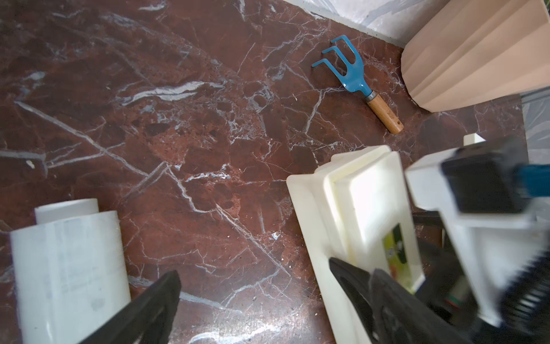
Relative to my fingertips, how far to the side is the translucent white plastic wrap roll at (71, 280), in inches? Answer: Should be 6.4 inches left.
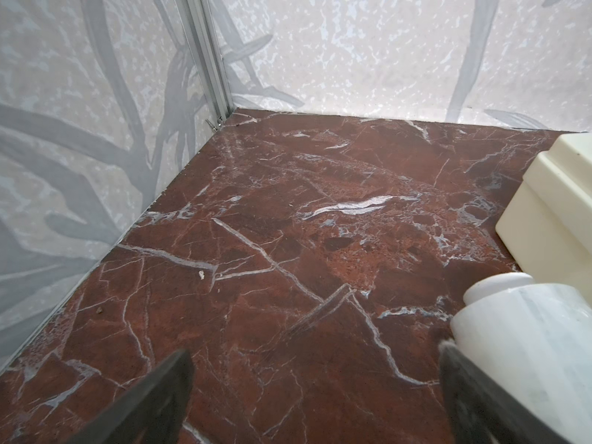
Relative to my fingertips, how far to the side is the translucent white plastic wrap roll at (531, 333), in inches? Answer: Should be 3.9 inches right.
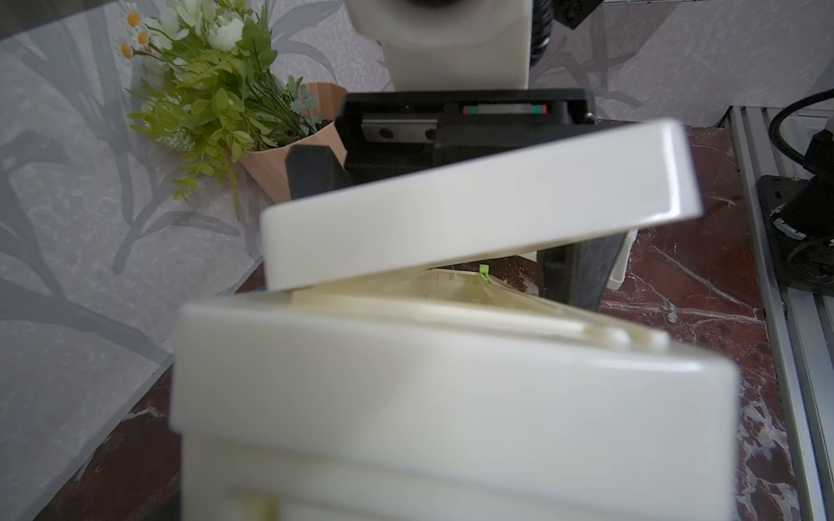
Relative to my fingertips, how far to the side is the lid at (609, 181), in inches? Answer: Should be 1.3 inches right.
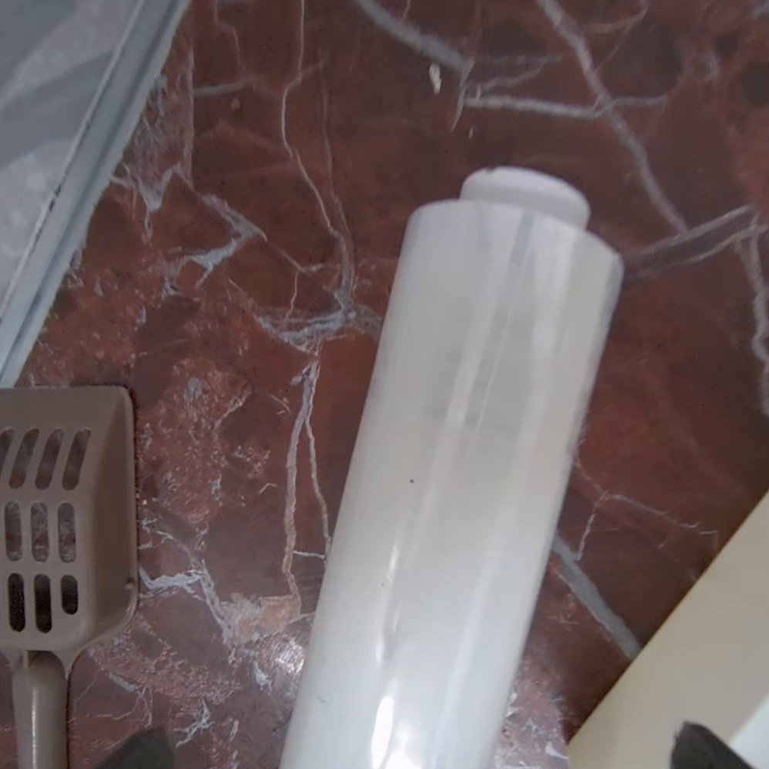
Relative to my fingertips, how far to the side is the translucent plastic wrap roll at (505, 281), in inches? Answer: Should be 0.9 inches right.
